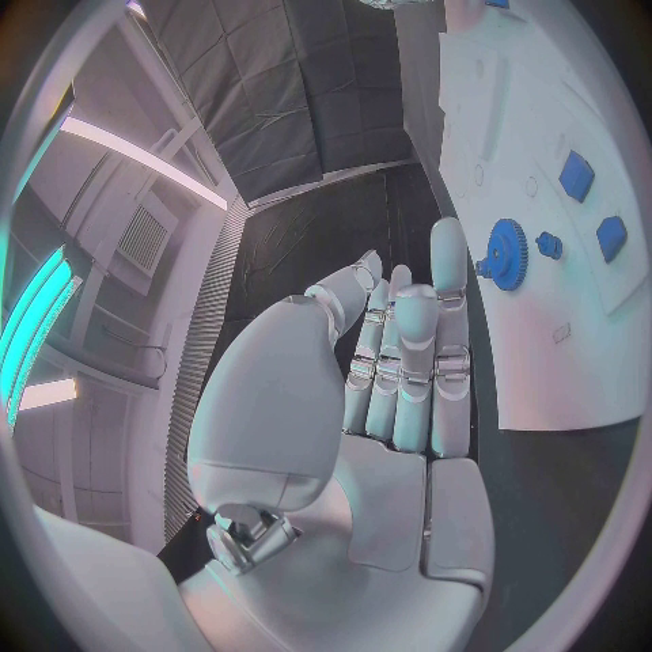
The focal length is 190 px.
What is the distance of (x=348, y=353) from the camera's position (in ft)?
2.365

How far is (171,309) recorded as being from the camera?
4.113 ft

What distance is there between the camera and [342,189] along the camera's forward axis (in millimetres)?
1016

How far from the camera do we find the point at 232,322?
39.34 inches

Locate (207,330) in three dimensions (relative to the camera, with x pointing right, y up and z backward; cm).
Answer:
(-79.8, -2.0, -105.6)

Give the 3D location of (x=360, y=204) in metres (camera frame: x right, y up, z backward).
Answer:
(0.173, 0.538, -0.920)

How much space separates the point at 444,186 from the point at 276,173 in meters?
1.175

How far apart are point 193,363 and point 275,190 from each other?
1.127m

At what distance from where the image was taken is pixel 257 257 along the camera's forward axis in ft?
3.609

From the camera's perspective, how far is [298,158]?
986 mm

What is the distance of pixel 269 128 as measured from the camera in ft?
2.657

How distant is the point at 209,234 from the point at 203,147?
4.173ft

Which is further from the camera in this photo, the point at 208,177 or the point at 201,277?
the point at 208,177

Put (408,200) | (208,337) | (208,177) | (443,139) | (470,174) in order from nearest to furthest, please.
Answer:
(470,174) < (443,139) < (408,200) < (208,337) < (208,177)

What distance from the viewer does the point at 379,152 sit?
0.933 meters

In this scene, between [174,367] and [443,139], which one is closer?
[443,139]

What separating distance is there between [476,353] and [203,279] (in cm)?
163.5

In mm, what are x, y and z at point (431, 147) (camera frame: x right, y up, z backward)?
(222, 313, -292)

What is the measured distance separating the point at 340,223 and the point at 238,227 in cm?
93.2

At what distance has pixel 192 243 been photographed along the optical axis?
4.771ft

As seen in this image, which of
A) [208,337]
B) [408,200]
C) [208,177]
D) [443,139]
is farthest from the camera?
[208,177]

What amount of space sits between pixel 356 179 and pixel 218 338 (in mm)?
1153

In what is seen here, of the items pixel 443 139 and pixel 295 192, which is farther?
pixel 295 192
